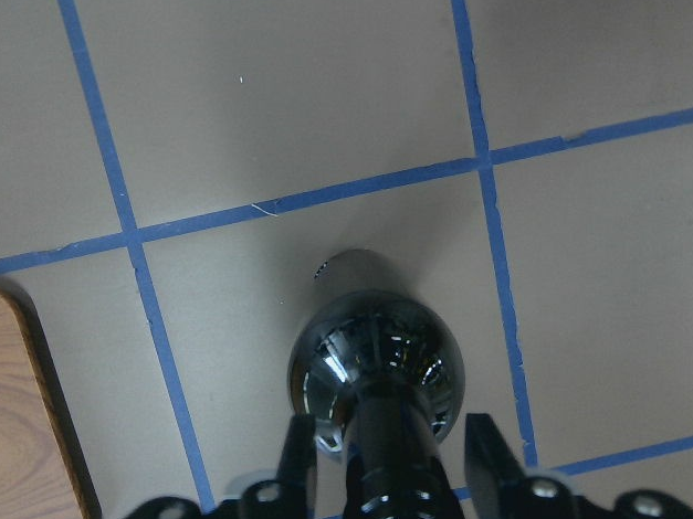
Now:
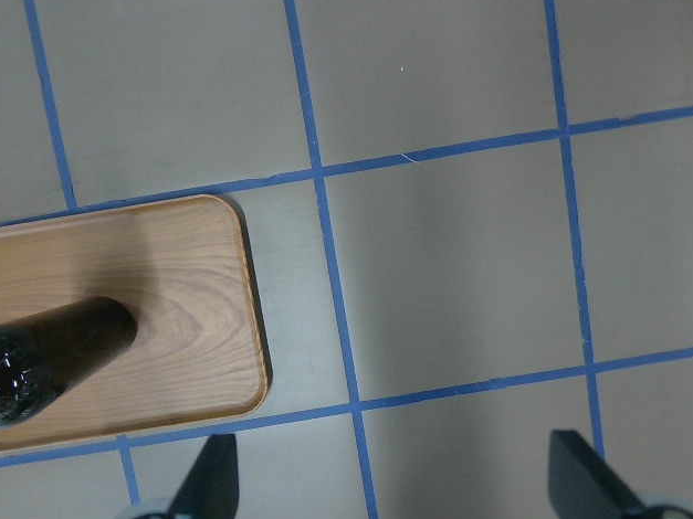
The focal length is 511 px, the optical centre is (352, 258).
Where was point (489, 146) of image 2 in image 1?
[377, 187]
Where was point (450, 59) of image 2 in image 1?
[312, 62]
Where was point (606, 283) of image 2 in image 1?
[552, 365]
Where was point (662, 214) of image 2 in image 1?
[627, 269]
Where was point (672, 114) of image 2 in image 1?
[638, 127]
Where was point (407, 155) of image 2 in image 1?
[260, 205]
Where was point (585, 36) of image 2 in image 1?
[509, 19]
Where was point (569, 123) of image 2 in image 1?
[492, 148]
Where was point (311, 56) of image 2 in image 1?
[103, 68]
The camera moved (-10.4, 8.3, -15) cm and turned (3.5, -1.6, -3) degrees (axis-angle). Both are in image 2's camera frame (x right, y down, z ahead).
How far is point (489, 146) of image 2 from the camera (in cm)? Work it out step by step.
Same point in image 1: (377, 187)
Lens distortion: small
With the camera's turn undone = (377, 187) rotated by (-3.5, 1.6, 3) degrees = (394, 220)
Disparity in x = 394 − 489 = -95 px
Pixels from centre = 394 − 352 = 42 px
Depth = (focal length × move right − pixels from centre × move ahead) / disparity = (511 × (-10.4) − 42 × (-15)) / (-95) = (-5314.4 − (-630)) / (-95) = -4684.4 / (-95) = 49.3 cm
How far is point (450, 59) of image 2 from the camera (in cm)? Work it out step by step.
Same point in image 1: (312, 62)
Lens distortion: small
With the camera's turn undone = (312, 62) rotated by (-3.5, 1.6, 3) degrees = (336, 96)
Disparity in x = 336 − 450 = -114 px
Pixels from centre = 336 − 352 = -16 px
Depth = (focal length × move right − pixels from centre × move ahead) / disparity = (511 × (-10.4) − (-16) × (-15)) / (-114) = (-5314.4 − 240) / (-114) = -5554.4 / (-114) = 48.7 cm
